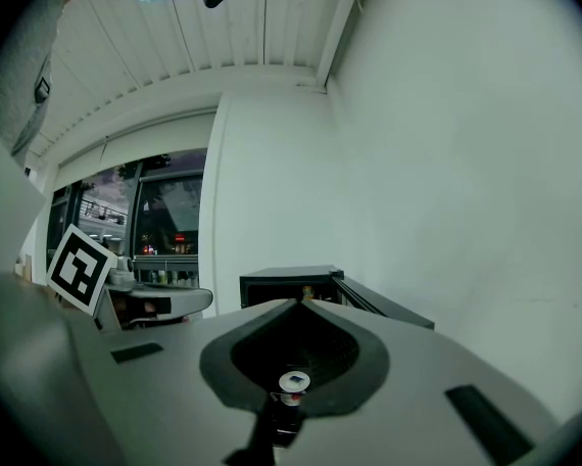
Tell me the distance from the camera to the spot at pixel (188, 247). Reply in plain English. -> Seen from the camera, the spot at pixel (188, 247) lies at a depth of 46.7 inches.
Tell me the distance from the camera to the spot at pixel (280, 228). Reply in plain English. -> Seen from the camera, the spot at pixel (280, 228) lies at a depth of 38.0 inches.
Tell me the distance from the camera to the spot at pixel (271, 192). Reply in plain English. -> Seen from the camera, the spot at pixel (271, 192) lies at a depth of 39.1 inches.
Tell me the distance from the camera to the spot at pixel (277, 90). Reply in plain English. -> Seen from the camera, the spot at pixel (277, 90) lies at a depth of 44.6 inches.
